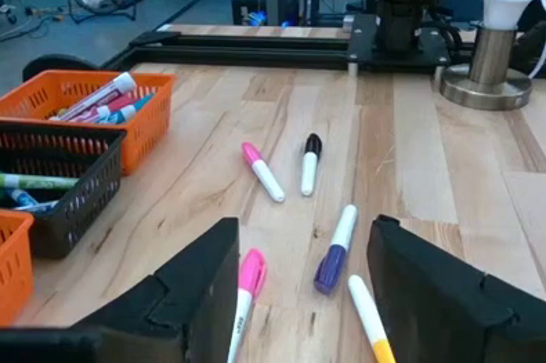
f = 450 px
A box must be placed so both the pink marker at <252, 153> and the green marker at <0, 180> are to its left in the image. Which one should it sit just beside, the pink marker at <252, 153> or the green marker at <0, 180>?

The pink marker

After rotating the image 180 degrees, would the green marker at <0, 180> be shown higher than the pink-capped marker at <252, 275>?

No

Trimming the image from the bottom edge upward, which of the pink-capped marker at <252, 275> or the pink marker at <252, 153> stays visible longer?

The pink marker

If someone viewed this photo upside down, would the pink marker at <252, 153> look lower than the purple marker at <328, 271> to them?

Yes

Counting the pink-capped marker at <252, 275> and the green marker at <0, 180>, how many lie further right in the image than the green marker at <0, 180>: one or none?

One

